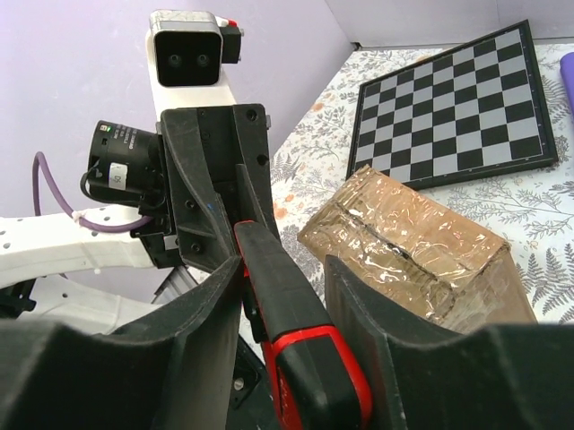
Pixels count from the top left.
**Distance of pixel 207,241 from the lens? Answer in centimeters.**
23.3 centimeters, roughly.

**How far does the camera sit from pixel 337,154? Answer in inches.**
29.2 inches or so.

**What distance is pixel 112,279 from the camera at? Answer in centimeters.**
The depth is 79.5 centimeters.

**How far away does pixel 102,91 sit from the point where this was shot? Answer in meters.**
Somewhere near 0.660 meters.

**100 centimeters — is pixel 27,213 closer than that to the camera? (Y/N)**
Y

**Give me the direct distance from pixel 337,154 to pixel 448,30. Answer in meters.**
The distance is about 0.339 meters.

